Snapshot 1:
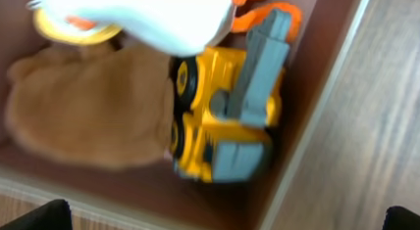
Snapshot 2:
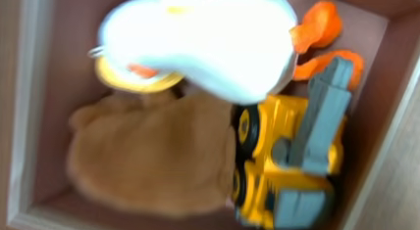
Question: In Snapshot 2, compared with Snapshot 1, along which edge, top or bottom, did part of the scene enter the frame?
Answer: top

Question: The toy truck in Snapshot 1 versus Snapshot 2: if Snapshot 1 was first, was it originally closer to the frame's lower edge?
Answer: no

